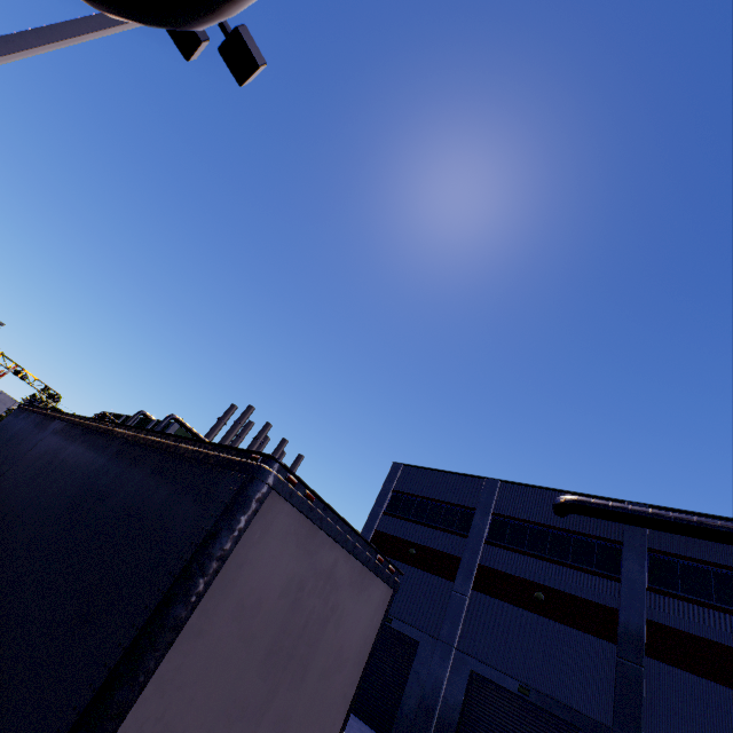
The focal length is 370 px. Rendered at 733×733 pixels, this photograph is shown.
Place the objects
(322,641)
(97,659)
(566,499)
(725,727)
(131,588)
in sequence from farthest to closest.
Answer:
(566,499) > (725,727) > (322,641) > (131,588) > (97,659)

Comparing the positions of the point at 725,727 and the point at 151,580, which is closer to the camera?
the point at 151,580

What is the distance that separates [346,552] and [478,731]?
2076 cm

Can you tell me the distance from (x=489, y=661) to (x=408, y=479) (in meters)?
12.4

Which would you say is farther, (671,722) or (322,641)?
(671,722)

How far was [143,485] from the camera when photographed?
4.05 meters

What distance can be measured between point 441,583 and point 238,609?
75.3 feet

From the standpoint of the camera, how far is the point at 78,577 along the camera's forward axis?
339cm

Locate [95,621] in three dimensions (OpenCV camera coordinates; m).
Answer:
(-2.10, 1.97, 2.84)

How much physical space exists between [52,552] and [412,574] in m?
23.3

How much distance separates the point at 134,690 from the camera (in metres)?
2.36

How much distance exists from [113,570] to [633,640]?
71.6 ft

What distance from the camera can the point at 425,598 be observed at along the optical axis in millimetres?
22031

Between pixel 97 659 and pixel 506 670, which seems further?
pixel 506 670

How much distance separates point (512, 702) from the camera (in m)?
17.2

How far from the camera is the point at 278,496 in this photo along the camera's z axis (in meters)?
3.23

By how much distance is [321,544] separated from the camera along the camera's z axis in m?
3.58

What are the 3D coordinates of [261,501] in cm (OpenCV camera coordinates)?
(-89, 114, 310)

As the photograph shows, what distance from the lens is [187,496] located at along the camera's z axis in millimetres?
3447

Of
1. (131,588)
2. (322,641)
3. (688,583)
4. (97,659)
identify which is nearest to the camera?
(97,659)

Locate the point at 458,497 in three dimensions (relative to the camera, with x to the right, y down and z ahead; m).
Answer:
(6.45, 9.17, 25.64)

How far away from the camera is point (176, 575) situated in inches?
108

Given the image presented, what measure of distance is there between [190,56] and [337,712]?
417 inches
